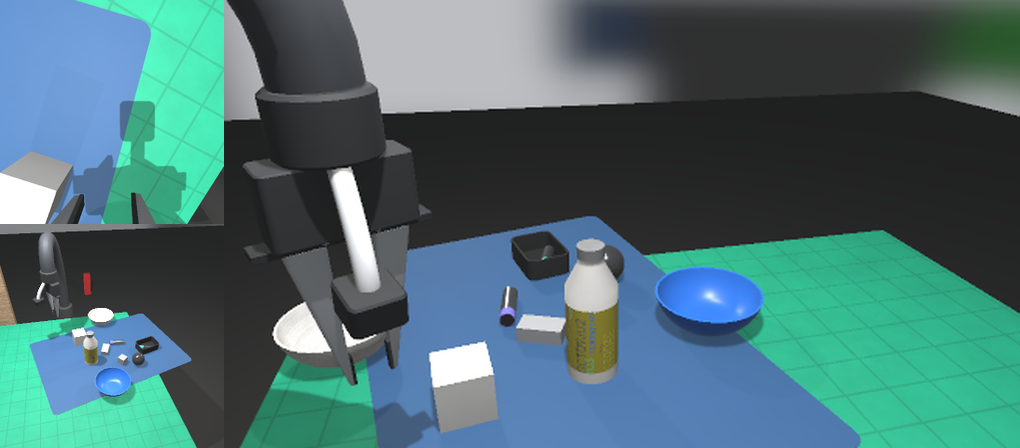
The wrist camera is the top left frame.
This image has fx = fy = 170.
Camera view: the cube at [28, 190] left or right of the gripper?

left

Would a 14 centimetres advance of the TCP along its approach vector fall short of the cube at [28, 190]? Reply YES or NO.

NO

